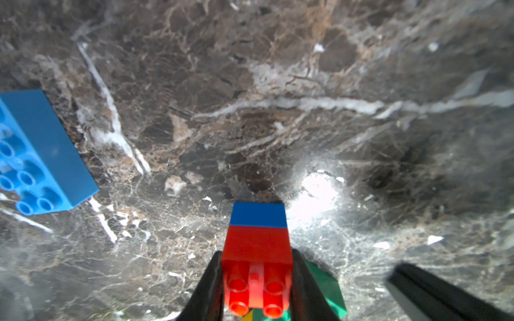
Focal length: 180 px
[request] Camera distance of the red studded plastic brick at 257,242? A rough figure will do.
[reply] Approx. 3 inches.
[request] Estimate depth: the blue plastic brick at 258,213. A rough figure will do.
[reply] Approx. 4 inches.
